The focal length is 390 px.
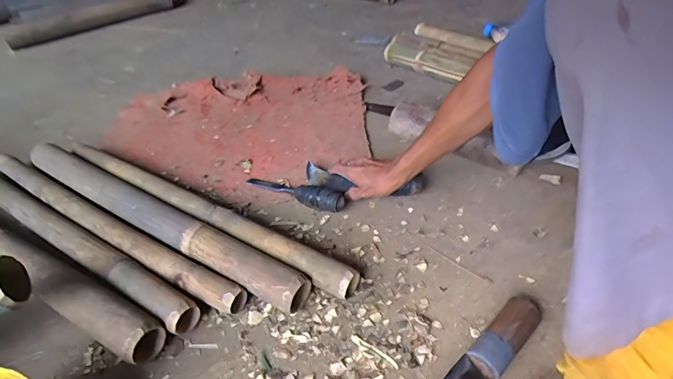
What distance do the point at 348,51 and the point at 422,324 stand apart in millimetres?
801

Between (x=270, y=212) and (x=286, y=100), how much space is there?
333mm

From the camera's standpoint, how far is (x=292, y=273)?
50.4 centimetres

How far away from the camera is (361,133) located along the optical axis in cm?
78.8

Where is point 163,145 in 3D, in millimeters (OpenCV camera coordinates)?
(-367, -93, 827)

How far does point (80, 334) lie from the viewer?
1.669ft

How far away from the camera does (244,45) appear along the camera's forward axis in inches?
44.38

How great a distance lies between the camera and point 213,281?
52.0 cm

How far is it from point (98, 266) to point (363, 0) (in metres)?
1.148

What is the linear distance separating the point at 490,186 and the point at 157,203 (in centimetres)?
54.8

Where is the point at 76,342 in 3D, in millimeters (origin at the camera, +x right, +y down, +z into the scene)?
(-336, 198, 504)

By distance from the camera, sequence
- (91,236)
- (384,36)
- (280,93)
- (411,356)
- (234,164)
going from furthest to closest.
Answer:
(384,36) > (280,93) > (234,164) > (91,236) > (411,356)

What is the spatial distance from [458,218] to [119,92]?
40.91 inches

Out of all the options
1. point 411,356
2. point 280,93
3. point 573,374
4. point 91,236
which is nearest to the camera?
point 573,374

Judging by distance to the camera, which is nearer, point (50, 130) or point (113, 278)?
point (113, 278)

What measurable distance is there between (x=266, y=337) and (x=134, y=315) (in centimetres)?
16.1

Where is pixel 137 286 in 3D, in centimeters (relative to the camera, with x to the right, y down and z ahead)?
(-26.2, 12.8, 51.4)

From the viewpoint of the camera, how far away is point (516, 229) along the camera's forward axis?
0.589 m

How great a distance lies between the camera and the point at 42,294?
0.516 meters

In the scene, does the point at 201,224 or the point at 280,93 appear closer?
the point at 201,224

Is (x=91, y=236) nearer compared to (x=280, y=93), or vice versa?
(x=91, y=236)

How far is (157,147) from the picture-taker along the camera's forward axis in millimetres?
825

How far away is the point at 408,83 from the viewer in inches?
36.47
